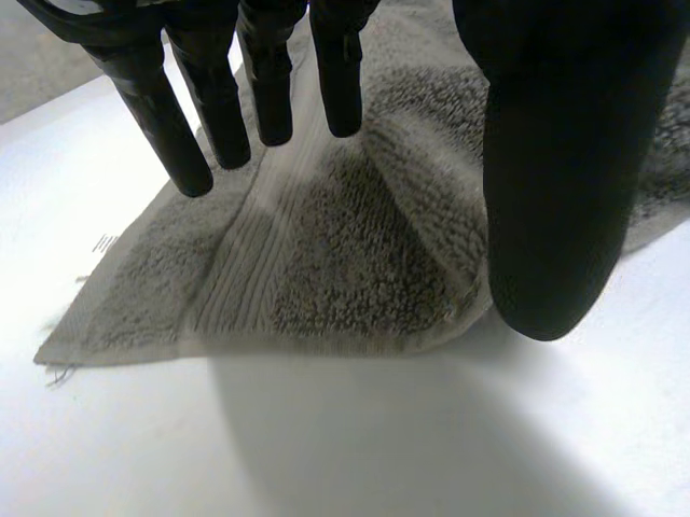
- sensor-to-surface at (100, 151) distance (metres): 0.432
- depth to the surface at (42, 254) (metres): 0.331
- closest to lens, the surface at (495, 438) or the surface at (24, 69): surface at (495, 438)
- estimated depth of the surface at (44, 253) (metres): 0.332
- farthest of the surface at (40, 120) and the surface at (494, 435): surface at (40, 120)
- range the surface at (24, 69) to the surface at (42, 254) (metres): 0.419
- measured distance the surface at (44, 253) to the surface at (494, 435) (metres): 0.347
